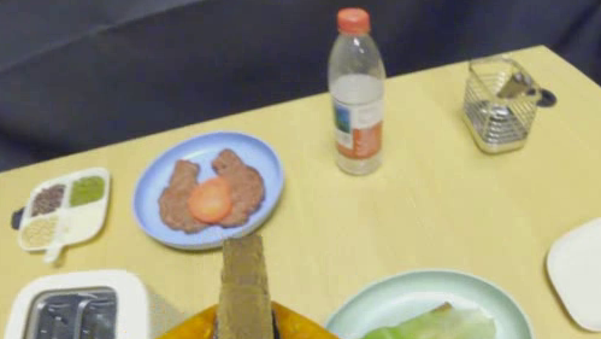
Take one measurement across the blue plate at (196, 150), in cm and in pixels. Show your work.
True span: about 20.9 cm
Edge pixels: (137, 221), (279, 160)
Span in the image = sqrt((279 - 137)^2 + (221 - 160)^2) = 155 px
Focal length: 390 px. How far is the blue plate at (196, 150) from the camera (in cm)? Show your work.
Depth = focal length * true span / span in the image = 390 * 20.9 / 155 = 52.6 cm
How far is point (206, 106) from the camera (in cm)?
75.7
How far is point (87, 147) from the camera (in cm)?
75.8
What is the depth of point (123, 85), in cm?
69.8
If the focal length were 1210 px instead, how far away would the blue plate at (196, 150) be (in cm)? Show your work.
Depth = focal length * true span / span in the image = 1210 * 20.9 / 155 = 163.2 cm
